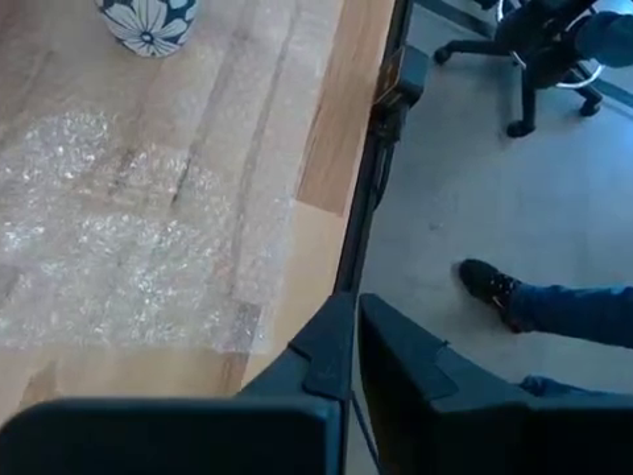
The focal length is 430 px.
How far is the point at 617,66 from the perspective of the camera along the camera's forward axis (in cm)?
115.4

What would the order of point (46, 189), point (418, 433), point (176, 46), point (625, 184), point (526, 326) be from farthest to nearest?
point (625, 184) > point (526, 326) > point (176, 46) > point (46, 189) > point (418, 433)

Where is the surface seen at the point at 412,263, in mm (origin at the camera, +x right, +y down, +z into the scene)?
(282, 76, 1259)

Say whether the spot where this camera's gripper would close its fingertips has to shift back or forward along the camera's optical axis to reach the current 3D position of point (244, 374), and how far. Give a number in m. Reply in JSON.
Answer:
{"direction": "forward", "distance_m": 0.205}

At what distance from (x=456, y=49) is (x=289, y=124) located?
1.342 metres

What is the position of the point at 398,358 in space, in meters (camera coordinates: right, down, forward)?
(0.014, 0.020, 0.070)

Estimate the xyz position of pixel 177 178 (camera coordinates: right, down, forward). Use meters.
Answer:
(-0.108, -0.046, 0.333)

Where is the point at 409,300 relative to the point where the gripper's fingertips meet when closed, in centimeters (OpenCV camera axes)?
(25.7, 16.1, 111.9)

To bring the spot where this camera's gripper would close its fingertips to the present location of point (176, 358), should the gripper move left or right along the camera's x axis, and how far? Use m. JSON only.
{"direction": "left", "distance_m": 0.110}

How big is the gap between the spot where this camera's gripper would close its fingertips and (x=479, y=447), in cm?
6.6

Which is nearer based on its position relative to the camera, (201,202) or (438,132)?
(201,202)

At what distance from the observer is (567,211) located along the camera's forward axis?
149.0 cm

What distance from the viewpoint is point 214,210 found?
33.6 cm

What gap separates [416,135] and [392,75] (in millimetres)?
1067

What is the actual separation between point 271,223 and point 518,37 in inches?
55.88

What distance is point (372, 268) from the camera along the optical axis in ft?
3.997

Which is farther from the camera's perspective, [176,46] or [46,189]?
[176,46]

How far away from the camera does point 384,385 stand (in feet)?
0.258

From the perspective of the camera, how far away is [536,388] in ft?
3.813

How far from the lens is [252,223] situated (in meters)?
0.344

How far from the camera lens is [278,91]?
0.381 meters

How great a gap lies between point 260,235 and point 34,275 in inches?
6.24

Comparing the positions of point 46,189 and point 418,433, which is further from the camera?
point 46,189

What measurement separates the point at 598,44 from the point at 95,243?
139.7 centimetres

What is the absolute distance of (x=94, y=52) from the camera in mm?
337

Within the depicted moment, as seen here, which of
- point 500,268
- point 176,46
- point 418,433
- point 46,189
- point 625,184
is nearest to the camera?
point 418,433

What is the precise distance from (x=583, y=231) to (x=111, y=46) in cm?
159.8
